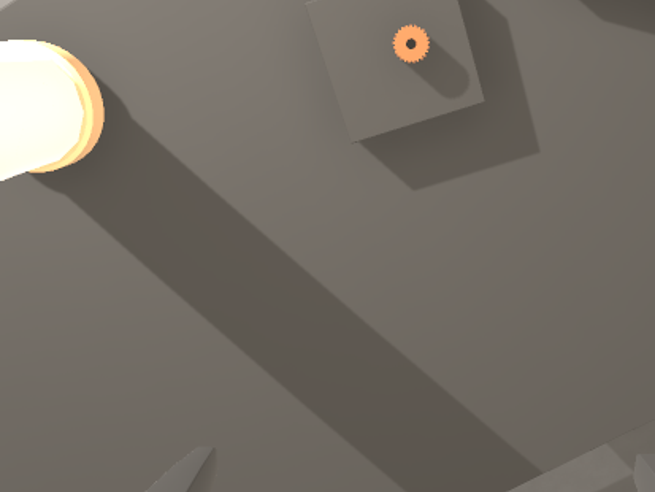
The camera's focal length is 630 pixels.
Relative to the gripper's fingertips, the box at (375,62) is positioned 1.0 inches left, 2.8 inches up and 12.3 inches forward.
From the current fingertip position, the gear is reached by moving 0.0 inches left, 3.5 inches up and 11.6 inches forward.
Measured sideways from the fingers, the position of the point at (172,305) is 7.4 inches left.
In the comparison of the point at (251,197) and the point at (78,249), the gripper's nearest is the point at (251,197).
